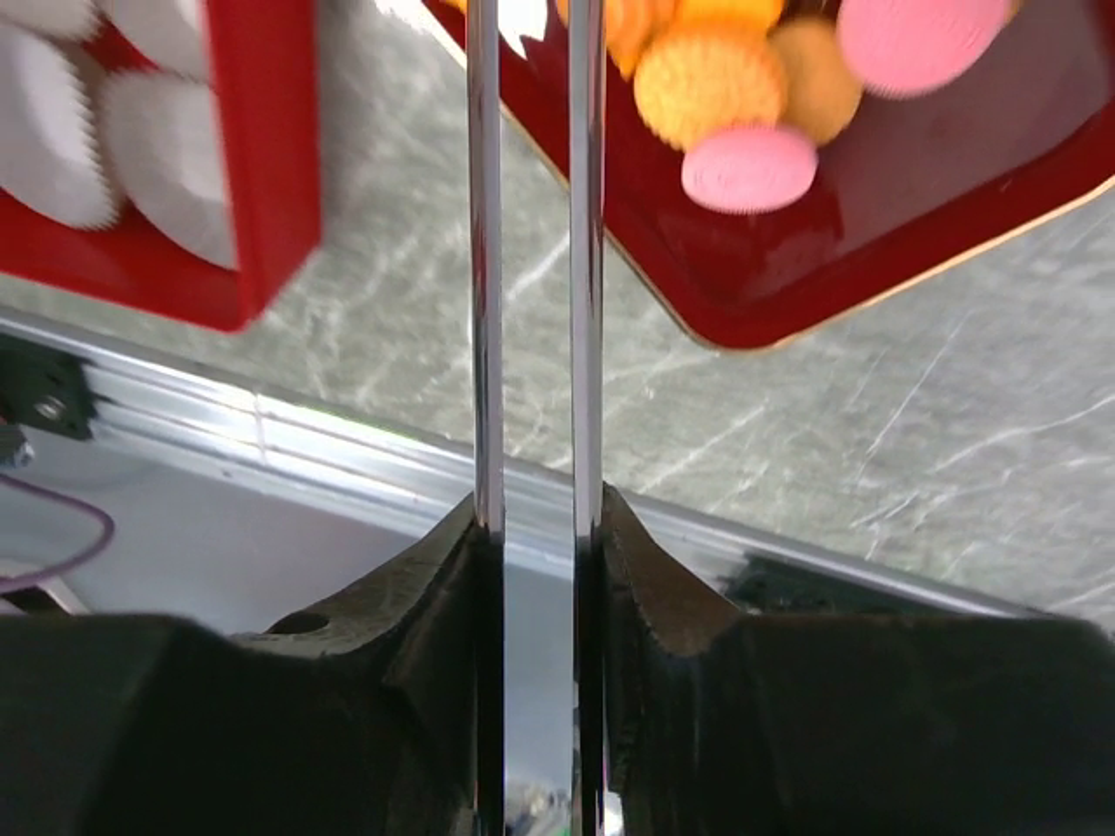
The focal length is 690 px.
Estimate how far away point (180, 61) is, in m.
0.238
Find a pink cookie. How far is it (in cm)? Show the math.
Position in the image: (908, 47)
Endpoints: (844, 48), (985, 48)
Span in pixels = 985 - 844 = 141 px
Actual span ≈ 3.9 cm
Distance from the camera = focal length * actual span / span in pixels = 690 * 3.9 / 141 = 19.1 cm
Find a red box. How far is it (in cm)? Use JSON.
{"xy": [262, 39], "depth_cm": 21.1}
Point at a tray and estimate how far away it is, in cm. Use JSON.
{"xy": [938, 175], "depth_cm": 24.3}
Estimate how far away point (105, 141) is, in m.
0.260
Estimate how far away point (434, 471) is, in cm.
40.4
